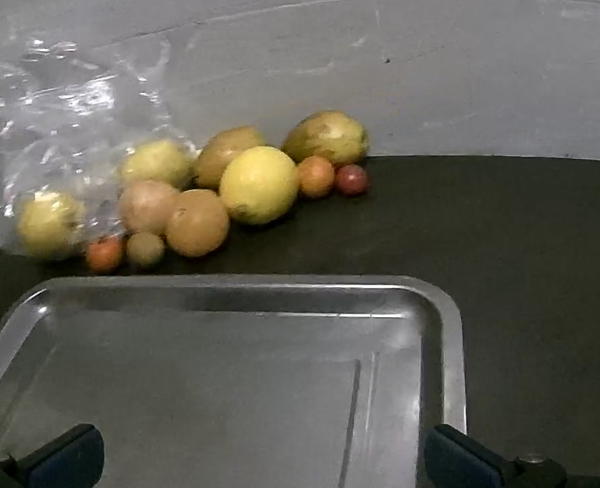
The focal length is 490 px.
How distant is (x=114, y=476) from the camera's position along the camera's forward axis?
227mm

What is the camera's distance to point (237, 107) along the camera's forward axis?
1.419ft

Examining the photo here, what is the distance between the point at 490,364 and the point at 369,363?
0.07 metres

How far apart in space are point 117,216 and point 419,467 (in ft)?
0.99

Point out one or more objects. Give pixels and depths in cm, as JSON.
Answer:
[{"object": "plastic bag", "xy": [46, 131], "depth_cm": 36.2}, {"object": "fruit", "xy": [259, 184], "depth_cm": 34.2}, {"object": "tray", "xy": [452, 357], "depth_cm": 23.1}]

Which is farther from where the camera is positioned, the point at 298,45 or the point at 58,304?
the point at 298,45

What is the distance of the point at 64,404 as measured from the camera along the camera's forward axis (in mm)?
270

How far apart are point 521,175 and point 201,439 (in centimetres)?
30.3

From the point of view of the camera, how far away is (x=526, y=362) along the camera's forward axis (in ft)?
0.78

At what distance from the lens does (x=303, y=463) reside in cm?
21.8

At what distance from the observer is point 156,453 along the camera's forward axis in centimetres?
23.5

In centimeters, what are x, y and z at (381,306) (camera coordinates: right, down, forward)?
(4.7, 3.5, 27.6)

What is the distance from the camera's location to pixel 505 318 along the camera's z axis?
0.26m

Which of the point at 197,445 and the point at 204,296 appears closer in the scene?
the point at 197,445

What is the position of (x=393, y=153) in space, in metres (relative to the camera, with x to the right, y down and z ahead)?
(0.084, -0.081, 0.430)

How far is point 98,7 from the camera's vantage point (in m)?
0.39

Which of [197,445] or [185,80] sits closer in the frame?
[197,445]

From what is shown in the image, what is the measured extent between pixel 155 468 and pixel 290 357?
0.315ft
